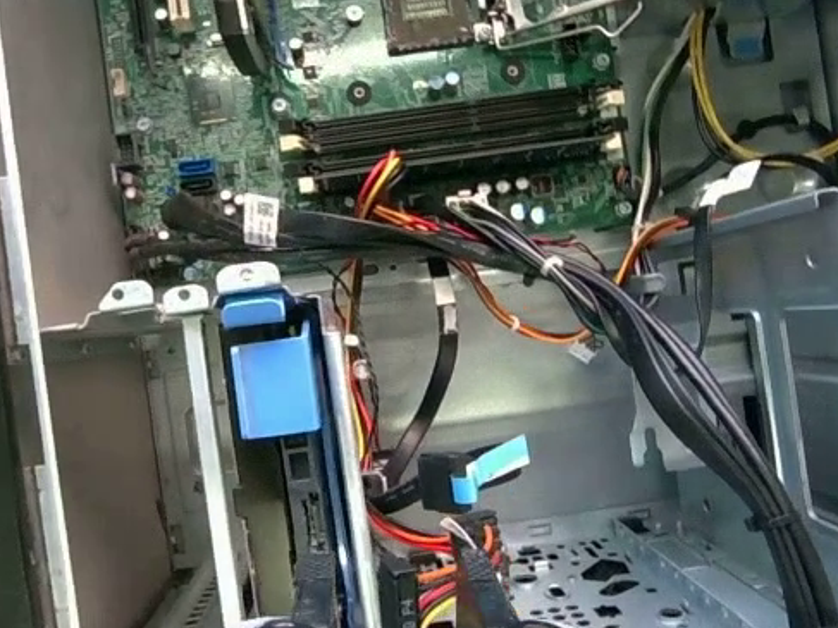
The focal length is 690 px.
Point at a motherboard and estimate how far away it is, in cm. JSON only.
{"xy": [291, 38], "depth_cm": 33.0}
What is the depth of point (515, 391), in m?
0.343
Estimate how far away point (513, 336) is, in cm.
34.4
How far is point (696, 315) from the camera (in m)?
0.278
